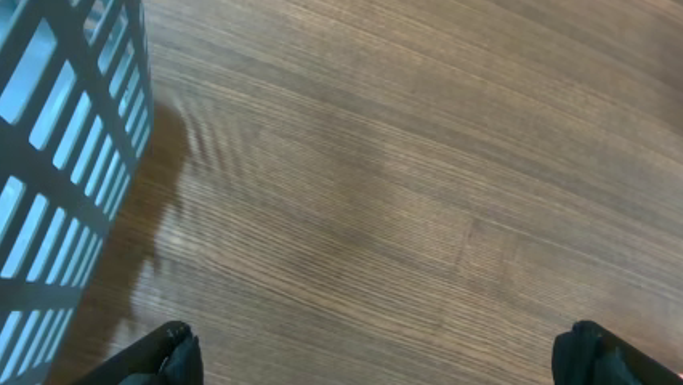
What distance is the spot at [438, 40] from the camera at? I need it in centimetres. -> 40.4 cm
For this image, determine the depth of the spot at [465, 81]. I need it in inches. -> 15.7 in
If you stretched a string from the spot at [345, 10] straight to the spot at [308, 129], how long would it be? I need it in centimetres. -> 10.4 cm
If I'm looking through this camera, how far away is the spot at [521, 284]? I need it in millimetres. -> 366 mm
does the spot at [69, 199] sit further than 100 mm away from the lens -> Yes
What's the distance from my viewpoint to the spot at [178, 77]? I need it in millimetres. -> 364 mm
